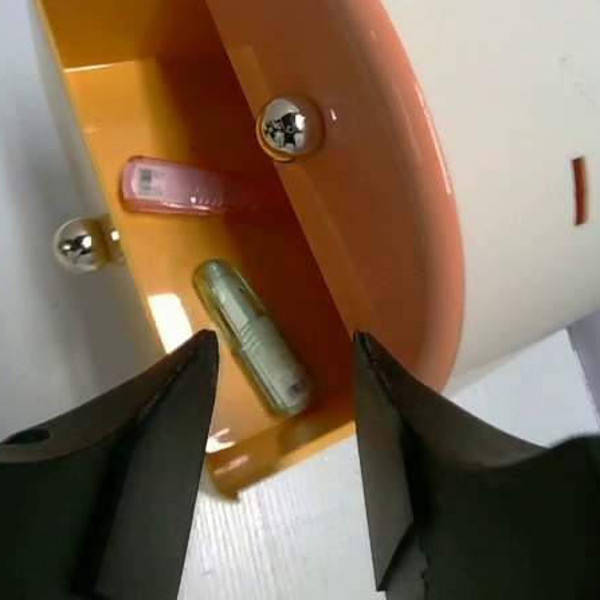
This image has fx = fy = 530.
side-to-side offset of the pink pen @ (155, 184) from fingertips
(Unit: cm) Tell me briefly. Answer: My estimate is 6.5 cm to the left.
if the hand moves 5 cm straight ahead, does it still fall short of the metal knob @ (289, 126)
True or false? Answer: True.
If we only count the gripper's forward direction, how far is the pink pen from the fingertips? (Unit: cm) Tell me briefly. Answer: It's 11.0 cm.
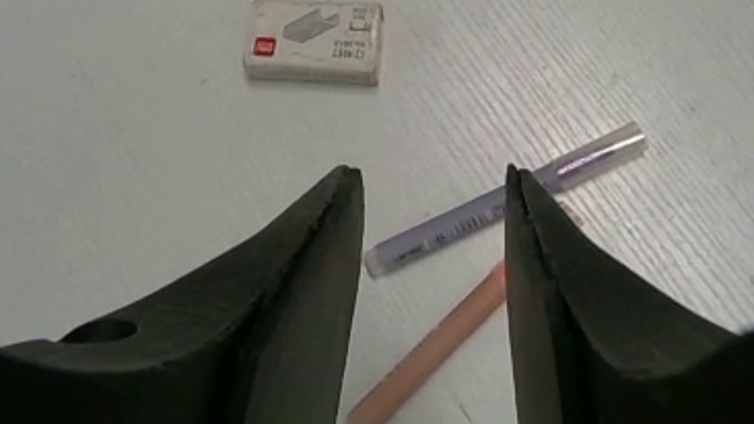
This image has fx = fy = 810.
side-to-side offset of the orange marker @ (371, 414) from fingertips
(Unit: cm) Tell me briefly. Answer: My estimate is 2.8 cm to the left.
If we only count the gripper's forward direction, how far is the orange marker @ (371, 414) from the fingertips? (Unit: cm) Tell me briefly. Answer: It's 1.4 cm.
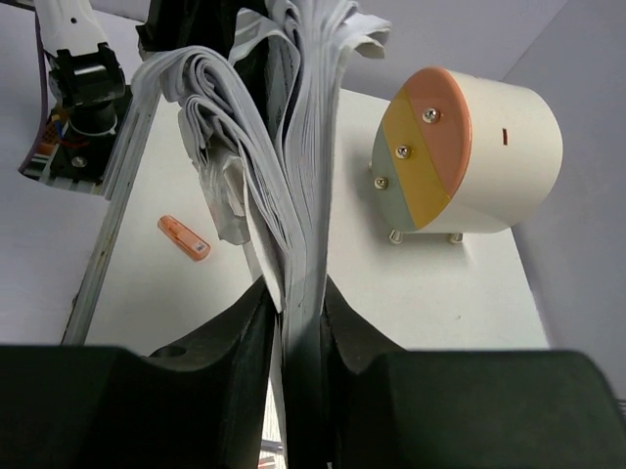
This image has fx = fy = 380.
side-to-side offset of the orange marker from fingertips
(Unit: cm) Tell me briefly. Answer: My estimate is 15.8 cm to the left.
If we only count the gripper's forward direction, how far is the orange marker from the fingertips? (Unit: cm) Tell me briefly. Answer: It's 24.6 cm.
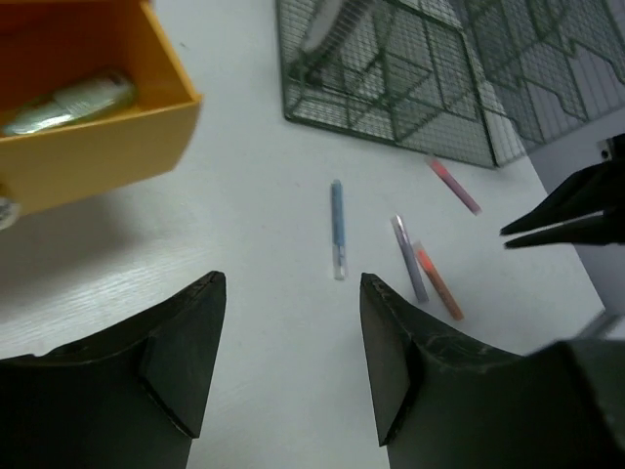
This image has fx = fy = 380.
side-to-side offset of the blue pen @ (337, 188) from fingertips
(Unit: cm) Tell me briefly. Answer: My estimate is 4.2 cm to the right.
If we only count the gripper's forward direction, how far is the blue pen @ (337, 188) from the fingertips? (Unit: cm) Tell me briefly. Answer: It's 25.5 cm.
